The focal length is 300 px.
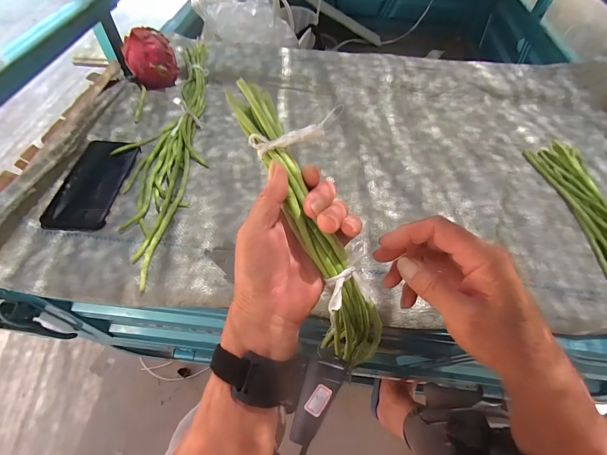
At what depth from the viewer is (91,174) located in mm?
559

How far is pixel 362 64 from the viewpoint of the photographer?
672 mm

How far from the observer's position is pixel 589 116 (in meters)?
0.61

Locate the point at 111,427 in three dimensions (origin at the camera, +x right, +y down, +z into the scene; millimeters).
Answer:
(-630, 657, 990)

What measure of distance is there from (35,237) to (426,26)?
1.79 meters

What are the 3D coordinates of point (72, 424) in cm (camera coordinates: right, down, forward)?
(-76.2, 65.2, 99.7)

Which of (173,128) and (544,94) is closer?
(173,128)

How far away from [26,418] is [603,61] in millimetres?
1875

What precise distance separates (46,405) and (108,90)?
110.8 cm

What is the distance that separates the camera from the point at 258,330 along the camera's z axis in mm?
250

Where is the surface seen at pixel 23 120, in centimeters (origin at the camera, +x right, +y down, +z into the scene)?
(-176.1, -67.5, 189.7)

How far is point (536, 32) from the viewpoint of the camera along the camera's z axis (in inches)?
36.10

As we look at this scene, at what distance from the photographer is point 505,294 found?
215 mm

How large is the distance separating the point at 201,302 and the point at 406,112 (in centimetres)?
53.2

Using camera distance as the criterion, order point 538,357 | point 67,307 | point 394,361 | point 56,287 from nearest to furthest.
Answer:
point 538,357
point 56,287
point 67,307
point 394,361

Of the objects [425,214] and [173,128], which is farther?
[173,128]

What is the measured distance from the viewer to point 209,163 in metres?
0.50

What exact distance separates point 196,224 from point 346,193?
0.753 feet

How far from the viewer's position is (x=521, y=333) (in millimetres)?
206

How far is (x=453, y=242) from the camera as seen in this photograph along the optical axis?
0.794 ft

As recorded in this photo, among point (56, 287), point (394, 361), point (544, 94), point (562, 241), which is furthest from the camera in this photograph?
point (544, 94)

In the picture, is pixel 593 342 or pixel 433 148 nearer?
pixel 593 342

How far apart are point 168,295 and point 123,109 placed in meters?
0.40
